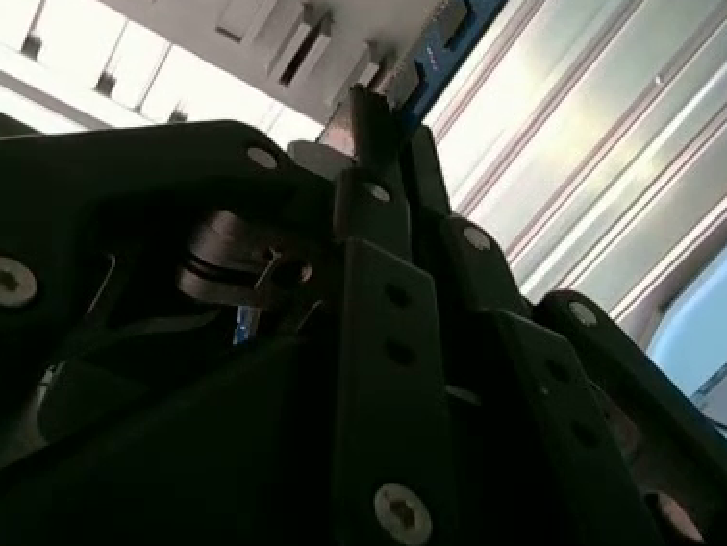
When the point at x=120, y=377 and the point at x=256, y=45 are compared by camera distance, the farther is the point at x=256, y=45.
In terms of distance to the camera, between the point at x=302, y=181 and the point at x=118, y=412 the larger belongs to the point at x=302, y=181.
Going straight from the point at x=256, y=45 to the point at x=579, y=443 covers 0.303 m.
From where the picture was taken, the point at x=579, y=443 is about 0.088 m away.
